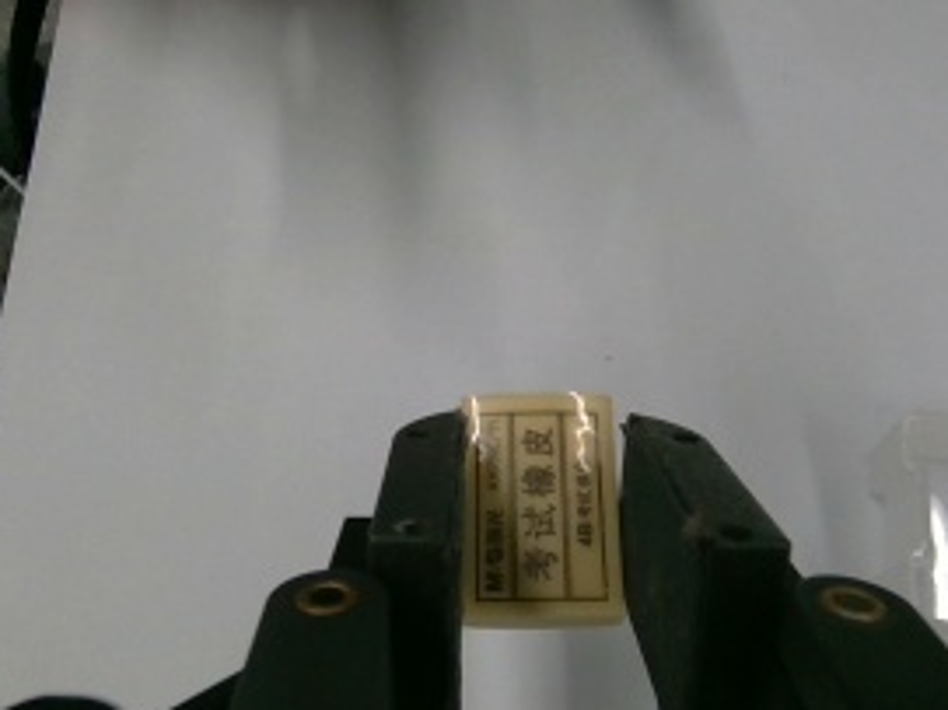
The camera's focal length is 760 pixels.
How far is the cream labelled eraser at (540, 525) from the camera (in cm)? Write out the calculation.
Actual size ~ 2.6 cm
Opposite edges: (536, 398), (544, 625)
Size in pixels = sqrt((544 - 536)**2 + (625 - 398)**2) = 227 px
Depth = focal length * actual size / size in pixels = 760 * 2.6 / 227 = 8.7 cm
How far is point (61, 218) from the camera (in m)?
0.222
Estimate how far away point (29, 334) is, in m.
0.207
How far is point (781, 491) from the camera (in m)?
0.168
